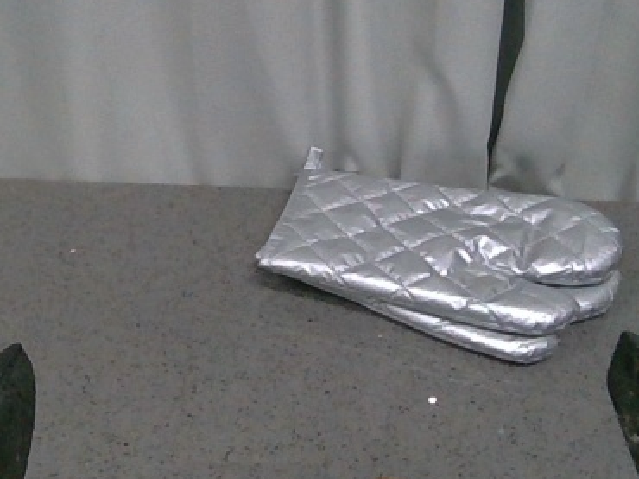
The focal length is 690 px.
Q1. In this image, is the spot at pixel (588, 83) over 80 cm away from the camera?
(a) No
(b) Yes
A1. a

Q2. In this image, is the spot at pixel (470, 197) over 90 cm away from the camera?
(a) Yes
(b) No
A2. b

Q3. In this image, is the spot at pixel (299, 191) over 20 cm away from the camera?
(a) No
(b) Yes
A3. b

Q4. In this image, is the spot at pixel (401, 284) over 40 cm away from the camera?
(a) Yes
(b) No
A4. a

Q5. In this image, is the spot at pixel (78, 362) over 20 cm away from the camera?
(a) No
(b) Yes
A5. b

